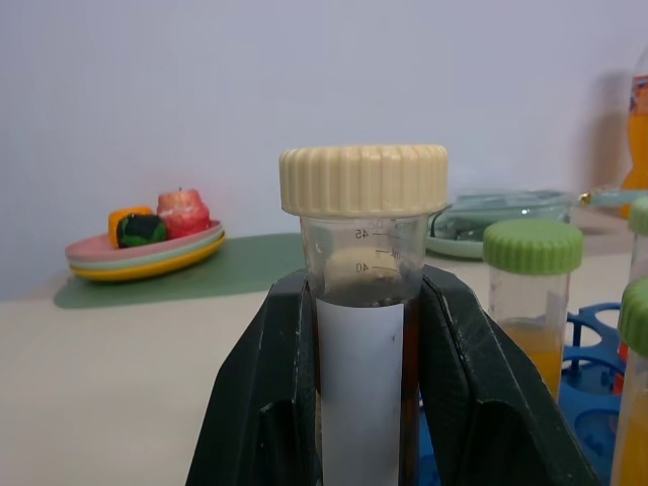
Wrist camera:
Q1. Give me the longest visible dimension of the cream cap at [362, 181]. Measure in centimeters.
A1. 3.1

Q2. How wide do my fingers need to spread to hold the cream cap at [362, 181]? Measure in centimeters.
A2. 1.2

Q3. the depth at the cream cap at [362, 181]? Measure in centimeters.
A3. 6.8

